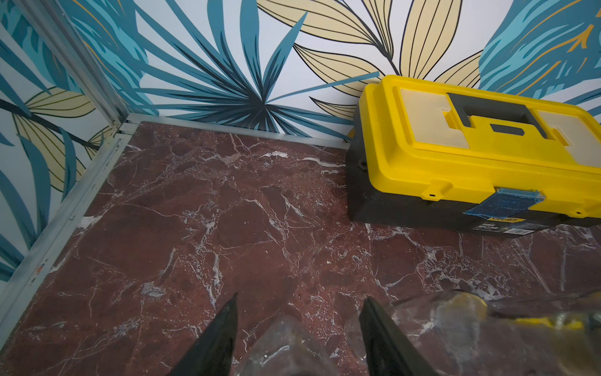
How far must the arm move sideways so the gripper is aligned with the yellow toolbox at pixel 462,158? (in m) Right: 0.184 metres.
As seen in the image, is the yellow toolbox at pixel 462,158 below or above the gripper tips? Above.
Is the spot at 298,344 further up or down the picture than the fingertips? Down.
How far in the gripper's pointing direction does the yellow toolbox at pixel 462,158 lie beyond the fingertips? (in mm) Roughly 164 millimetres.
